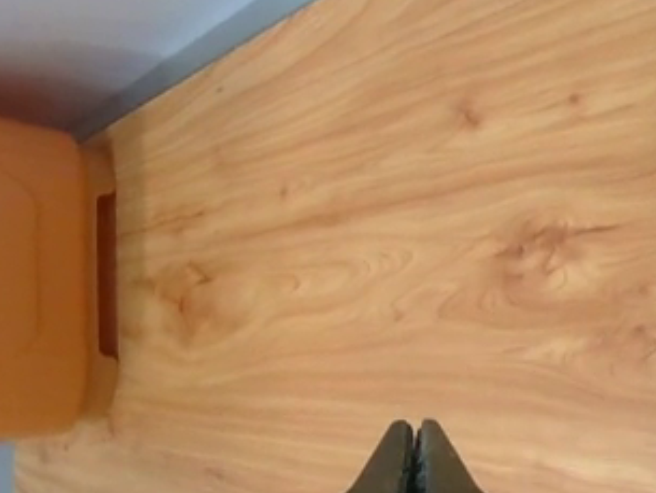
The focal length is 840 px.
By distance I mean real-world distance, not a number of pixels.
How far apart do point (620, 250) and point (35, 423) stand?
505mm

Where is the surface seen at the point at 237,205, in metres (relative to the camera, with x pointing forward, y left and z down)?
(0.520, 0.053, -0.024)

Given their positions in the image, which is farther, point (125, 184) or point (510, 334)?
point (125, 184)

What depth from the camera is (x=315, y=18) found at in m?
0.460

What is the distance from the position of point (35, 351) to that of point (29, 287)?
4.7cm

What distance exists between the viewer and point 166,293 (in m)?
0.600

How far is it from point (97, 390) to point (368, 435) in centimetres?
33.7

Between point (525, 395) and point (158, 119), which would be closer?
point (525, 395)

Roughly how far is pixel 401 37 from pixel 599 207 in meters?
0.148

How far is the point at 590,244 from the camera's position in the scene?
29.0 cm

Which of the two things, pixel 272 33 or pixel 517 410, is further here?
pixel 272 33

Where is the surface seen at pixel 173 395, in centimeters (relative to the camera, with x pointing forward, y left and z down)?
(58.1, 10.5, 10.3)

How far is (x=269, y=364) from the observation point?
0.472 metres

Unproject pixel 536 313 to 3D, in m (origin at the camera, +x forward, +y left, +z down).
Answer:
(0.309, -0.079, 0.025)

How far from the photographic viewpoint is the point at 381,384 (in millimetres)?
385

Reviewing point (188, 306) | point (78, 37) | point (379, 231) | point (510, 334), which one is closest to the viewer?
point (510, 334)

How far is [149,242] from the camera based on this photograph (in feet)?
2.076

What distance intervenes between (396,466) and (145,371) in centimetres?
52.7

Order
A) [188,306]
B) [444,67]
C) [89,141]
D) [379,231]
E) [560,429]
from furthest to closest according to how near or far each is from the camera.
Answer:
[89,141], [188,306], [379,231], [444,67], [560,429]

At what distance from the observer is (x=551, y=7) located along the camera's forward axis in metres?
0.318

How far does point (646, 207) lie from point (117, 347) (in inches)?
19.43

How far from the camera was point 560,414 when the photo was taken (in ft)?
0.963

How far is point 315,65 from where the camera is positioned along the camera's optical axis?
0.457 m
